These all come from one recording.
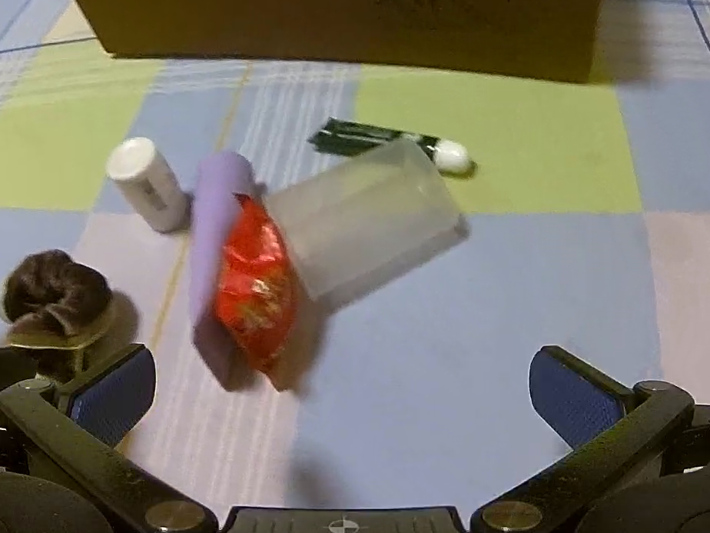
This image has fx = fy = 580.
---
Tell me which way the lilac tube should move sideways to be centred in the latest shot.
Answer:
right
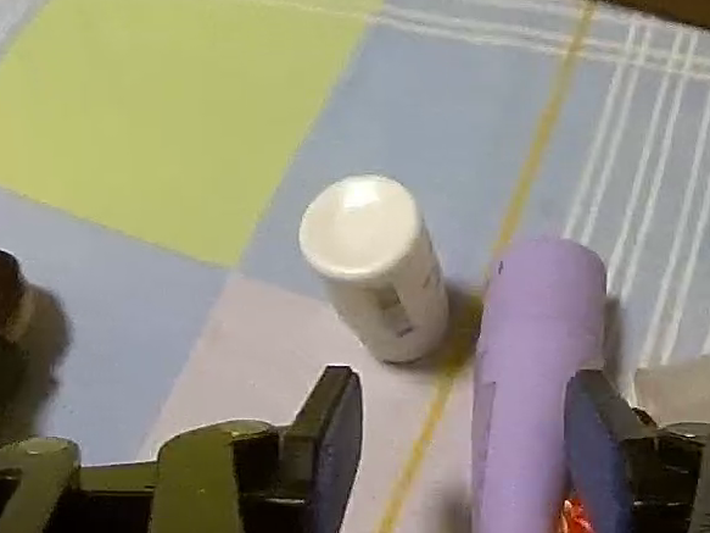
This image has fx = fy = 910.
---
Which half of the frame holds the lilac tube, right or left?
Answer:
right
